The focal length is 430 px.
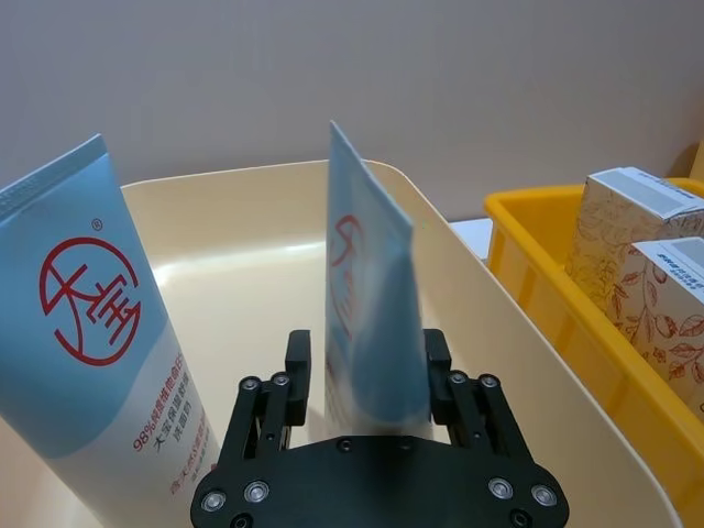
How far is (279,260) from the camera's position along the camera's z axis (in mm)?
377

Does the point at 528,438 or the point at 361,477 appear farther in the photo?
the point at 528,438

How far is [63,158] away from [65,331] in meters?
0.048

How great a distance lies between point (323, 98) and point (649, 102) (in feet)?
1.030

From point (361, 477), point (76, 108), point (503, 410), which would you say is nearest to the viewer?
point (361, 477)

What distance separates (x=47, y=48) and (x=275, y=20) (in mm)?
156

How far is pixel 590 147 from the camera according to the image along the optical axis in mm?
425

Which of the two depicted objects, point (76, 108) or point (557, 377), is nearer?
point (557, 377)

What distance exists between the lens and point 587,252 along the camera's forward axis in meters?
0.296

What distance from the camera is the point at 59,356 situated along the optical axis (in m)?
0.110

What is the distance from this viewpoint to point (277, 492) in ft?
0.350

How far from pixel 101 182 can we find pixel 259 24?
22.9 cm

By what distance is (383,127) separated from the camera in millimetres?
371

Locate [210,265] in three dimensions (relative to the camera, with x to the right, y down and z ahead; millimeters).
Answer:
(-120, 0, 369)

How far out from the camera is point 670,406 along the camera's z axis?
0.172m

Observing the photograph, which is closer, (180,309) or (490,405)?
(490,405)

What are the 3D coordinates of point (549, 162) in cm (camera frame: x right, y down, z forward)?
(19.5, -10.2, 42.4)

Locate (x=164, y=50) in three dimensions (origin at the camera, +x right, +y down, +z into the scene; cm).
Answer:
(-13.3, -15.4, 30.5)

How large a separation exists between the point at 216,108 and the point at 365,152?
5.05 inches

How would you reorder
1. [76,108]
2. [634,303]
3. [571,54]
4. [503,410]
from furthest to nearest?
[571,54], [76,108], [634,303], [503,410]

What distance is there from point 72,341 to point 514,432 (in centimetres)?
13.1

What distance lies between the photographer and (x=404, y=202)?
34.7 centimetres

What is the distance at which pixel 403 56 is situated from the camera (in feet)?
1.116
